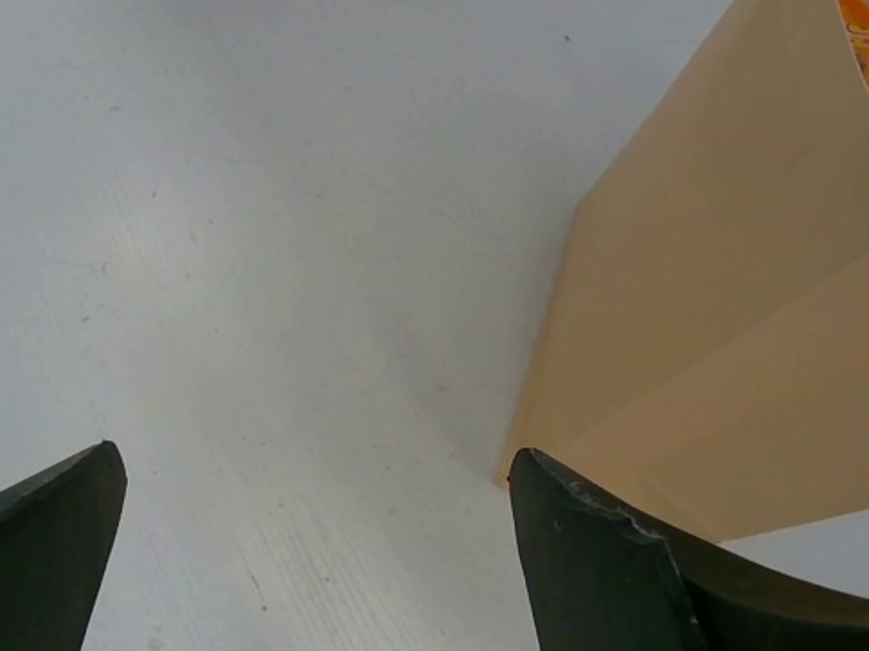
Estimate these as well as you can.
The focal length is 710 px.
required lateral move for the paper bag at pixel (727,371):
Right.
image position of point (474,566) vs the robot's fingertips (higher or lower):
Lower.
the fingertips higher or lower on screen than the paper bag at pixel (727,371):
Lower.
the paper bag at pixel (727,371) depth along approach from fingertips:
6.7 centimeters.
